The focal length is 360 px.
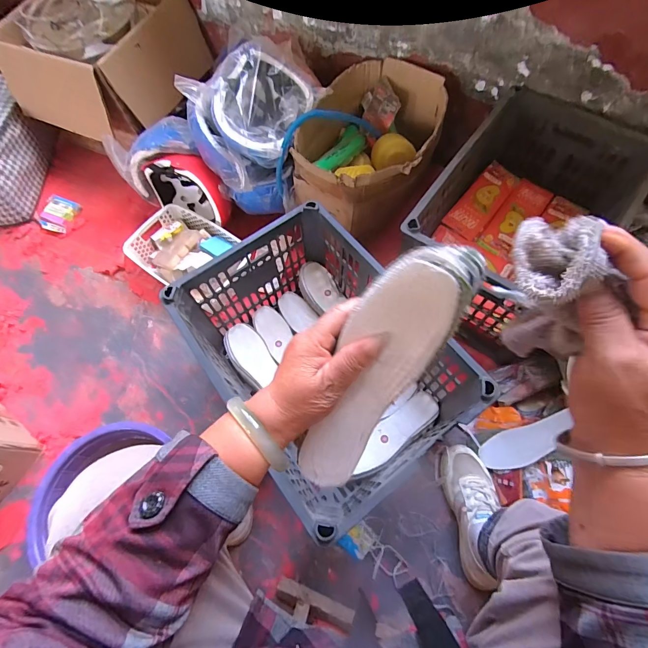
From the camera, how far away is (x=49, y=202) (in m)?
1.082

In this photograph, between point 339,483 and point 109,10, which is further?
point 109,10

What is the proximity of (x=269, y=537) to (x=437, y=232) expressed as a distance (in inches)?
30.72

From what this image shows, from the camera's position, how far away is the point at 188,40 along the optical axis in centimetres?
101.2

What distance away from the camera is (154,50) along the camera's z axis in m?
0.932

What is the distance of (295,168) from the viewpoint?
0.826 meters

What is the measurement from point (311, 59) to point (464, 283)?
40.03 inches

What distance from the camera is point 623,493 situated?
0.218m

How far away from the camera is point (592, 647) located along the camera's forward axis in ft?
0.764

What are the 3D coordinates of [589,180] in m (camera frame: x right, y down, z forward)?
(0.662, -0.358, 0.892)

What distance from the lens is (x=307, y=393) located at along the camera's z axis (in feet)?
0.908

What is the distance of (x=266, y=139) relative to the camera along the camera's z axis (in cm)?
75.8

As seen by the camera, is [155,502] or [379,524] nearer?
[155,502]

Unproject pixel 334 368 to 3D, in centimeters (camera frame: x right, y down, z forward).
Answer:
(0.8, 3.5, 28.1)

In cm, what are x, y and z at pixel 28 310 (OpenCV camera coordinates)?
(-79.1, -3.5, 95.9)

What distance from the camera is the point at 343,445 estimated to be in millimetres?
315

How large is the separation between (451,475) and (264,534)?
39.3cm

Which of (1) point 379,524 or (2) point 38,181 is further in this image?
(2) point 38,181

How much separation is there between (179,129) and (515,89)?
2.681 ft

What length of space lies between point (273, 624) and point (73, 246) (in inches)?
42.81

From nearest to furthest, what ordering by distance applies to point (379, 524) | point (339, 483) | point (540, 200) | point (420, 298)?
point (420, 298) → point (339, 483) → point (379, 524) → point (540, 200)

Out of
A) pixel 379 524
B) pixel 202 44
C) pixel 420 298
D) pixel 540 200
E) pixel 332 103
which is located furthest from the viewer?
pixel 202 44

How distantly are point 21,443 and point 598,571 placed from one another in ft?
3.206
